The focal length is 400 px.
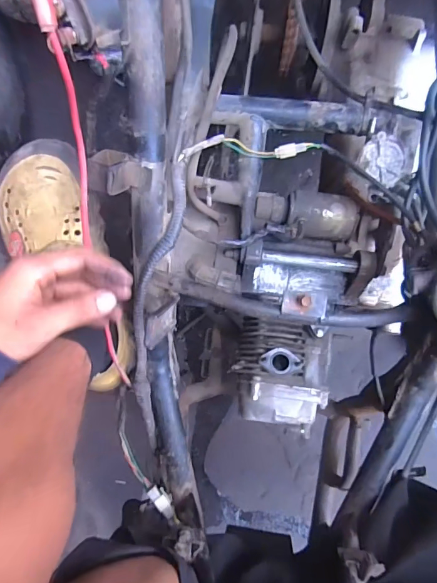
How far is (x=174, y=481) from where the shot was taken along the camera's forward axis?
19.58 inches

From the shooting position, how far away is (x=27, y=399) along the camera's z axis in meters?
0.286

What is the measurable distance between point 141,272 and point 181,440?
0.229 m

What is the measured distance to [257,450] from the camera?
3.113 feet

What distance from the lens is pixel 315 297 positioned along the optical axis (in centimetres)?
37.0

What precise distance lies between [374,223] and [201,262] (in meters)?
0.239

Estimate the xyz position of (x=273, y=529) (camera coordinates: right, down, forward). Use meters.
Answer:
(0.129, 0.555, 0.916)

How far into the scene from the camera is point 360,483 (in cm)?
50.3

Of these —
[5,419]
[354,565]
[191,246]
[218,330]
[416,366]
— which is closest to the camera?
[5,419]

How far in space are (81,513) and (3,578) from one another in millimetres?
840

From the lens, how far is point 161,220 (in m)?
0.397

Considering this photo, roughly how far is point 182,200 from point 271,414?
0.960 ft

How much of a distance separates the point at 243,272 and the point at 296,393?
17.3 centimetres

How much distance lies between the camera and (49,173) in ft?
1.433

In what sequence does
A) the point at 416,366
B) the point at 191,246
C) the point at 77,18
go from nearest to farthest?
the point at 77,18 < the point at 416,366 < the point at 191,246

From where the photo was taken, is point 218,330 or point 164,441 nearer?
point 164,441

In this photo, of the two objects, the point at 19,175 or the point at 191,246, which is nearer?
the point at 19,175

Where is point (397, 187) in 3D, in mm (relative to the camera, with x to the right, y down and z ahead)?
(202, -117, 463)

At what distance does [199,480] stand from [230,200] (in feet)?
2.272

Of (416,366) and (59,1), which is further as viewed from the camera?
(416,366)

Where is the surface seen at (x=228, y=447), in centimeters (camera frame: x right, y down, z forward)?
(2.4, 37.2, 94.1)

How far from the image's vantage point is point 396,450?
492 millimetres

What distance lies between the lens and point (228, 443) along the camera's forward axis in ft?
3.087
